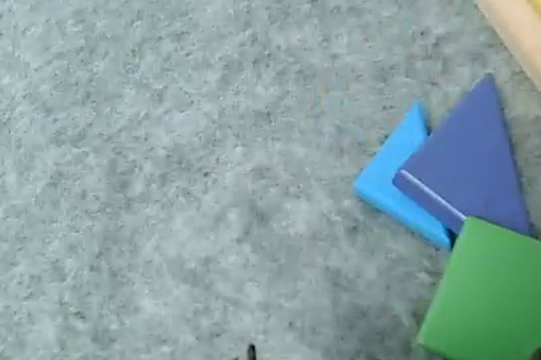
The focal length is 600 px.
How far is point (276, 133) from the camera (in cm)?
18.7
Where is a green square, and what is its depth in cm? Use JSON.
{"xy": [512, 297], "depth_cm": 13.0}
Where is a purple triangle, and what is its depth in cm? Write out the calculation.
Position in the image: (467, 164)
Edges: (393, 181), (512, 153)
Size in the image = √((512 - 393)² + (181 - 153)²) = 122 px
Physical size ≈ 3.0 cm
Distance from the camera = focal length · physical size / size in the image = 600 · 3.0 / 122 = 14.8 cm
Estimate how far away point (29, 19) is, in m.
0.256
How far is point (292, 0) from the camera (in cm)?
20.7
